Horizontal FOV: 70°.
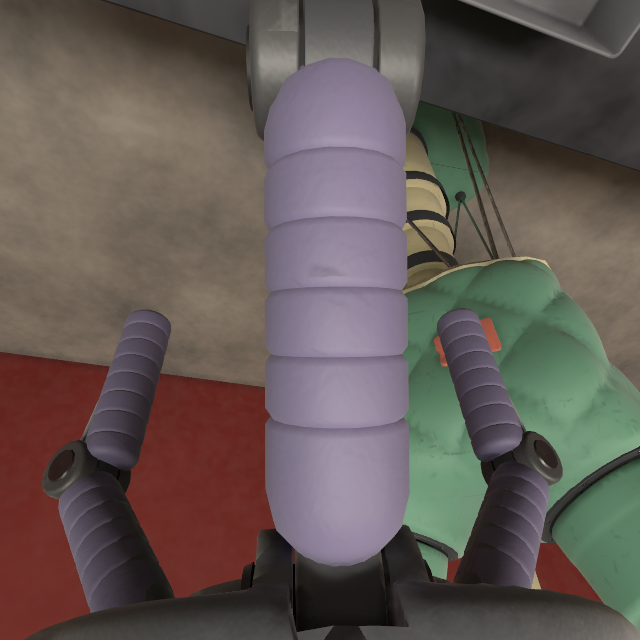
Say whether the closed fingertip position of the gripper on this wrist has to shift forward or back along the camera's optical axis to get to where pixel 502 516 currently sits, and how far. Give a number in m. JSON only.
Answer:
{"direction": "back", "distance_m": 0.029}

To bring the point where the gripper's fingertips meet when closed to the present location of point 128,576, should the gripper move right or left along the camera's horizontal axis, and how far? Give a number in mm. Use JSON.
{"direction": "left", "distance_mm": 32}

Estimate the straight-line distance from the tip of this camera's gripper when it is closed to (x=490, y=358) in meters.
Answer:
0.062

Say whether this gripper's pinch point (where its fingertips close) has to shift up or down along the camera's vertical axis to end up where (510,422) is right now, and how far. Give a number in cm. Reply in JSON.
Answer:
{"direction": "down", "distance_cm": 4.7}

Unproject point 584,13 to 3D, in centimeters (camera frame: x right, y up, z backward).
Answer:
(18.9, 21.9, -32.8)

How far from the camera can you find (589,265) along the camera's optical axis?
5.528 feet

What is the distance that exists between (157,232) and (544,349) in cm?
131.9

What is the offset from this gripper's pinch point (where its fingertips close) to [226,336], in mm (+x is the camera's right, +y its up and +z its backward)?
(-383, -88, -1769)

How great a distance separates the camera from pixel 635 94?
1.236 feet

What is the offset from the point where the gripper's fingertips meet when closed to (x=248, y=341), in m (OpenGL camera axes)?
(-0.297, -0.110, -1.799)

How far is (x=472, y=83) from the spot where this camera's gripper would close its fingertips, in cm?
31.5

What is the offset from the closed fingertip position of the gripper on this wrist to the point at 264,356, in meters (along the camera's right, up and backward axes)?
(-0.240, -0.179, -1.881)

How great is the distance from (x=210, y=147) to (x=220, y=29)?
1.022 meters

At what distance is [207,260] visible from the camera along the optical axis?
5.218 ft

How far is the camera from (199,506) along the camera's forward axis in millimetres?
1748

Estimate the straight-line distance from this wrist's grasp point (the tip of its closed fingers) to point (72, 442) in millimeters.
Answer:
79

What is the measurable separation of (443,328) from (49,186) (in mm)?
1521

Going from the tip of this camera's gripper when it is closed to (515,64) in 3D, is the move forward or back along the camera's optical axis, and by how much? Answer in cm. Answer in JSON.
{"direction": "forward", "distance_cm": 22.6}

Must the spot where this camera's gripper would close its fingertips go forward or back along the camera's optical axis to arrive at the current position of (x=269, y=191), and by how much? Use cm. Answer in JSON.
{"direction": "back", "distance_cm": 8.7}

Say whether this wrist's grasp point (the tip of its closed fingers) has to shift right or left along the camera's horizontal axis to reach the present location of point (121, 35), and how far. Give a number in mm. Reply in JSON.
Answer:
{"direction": "left", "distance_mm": 460}
